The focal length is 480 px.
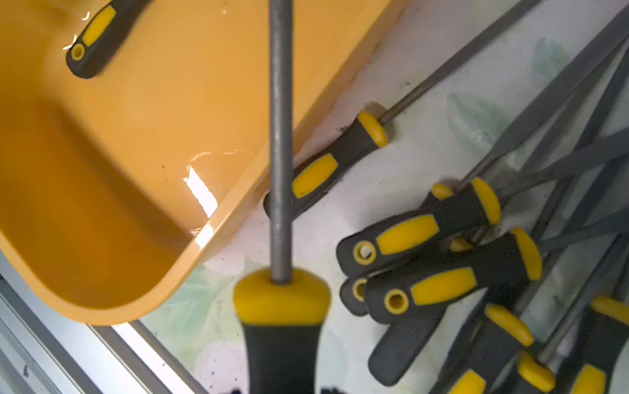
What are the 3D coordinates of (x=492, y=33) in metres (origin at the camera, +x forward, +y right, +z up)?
(0.195, 0.071, 0.062)

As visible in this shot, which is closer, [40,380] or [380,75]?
[380,75]

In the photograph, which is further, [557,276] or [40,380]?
[40,380]

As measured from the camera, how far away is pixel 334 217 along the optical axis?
8.60 inches

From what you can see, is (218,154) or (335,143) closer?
(335,143)

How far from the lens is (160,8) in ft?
0.744

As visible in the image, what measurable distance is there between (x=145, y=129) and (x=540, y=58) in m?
0.180

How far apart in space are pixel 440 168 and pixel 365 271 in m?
0.053

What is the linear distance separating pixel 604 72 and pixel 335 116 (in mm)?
103

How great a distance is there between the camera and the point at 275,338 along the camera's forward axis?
0.080 metres

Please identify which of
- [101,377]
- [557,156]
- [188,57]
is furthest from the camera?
[101,377]

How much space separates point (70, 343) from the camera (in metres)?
0.260

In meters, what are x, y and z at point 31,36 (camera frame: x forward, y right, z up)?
(0.222, -0.143, 0.075)

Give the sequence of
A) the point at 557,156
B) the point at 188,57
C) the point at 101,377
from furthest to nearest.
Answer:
1. the point at 101,377
2. the point at 188,57
3. the point at 557,156

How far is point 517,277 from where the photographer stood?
180 mm

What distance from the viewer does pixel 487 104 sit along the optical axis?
0.200 meters

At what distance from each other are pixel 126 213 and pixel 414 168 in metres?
0.141

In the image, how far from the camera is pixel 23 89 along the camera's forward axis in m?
0.230

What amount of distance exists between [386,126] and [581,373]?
0.107 meters

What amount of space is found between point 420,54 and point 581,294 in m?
0.105

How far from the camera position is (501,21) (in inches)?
7.63

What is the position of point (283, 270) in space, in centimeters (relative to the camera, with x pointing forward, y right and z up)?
(8.3, -0.6, -1.1)

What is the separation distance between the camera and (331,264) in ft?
0.724
